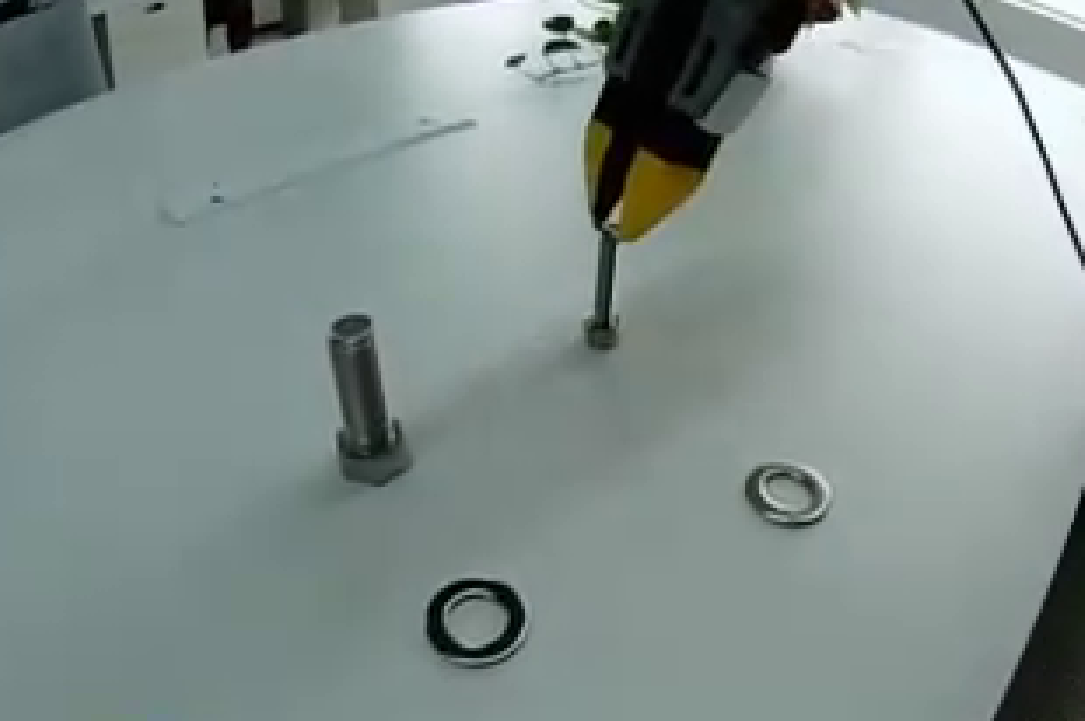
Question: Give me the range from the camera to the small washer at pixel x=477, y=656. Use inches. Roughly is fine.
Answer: 9 in.

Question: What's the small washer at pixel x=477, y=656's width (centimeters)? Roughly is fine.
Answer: 3 cm.

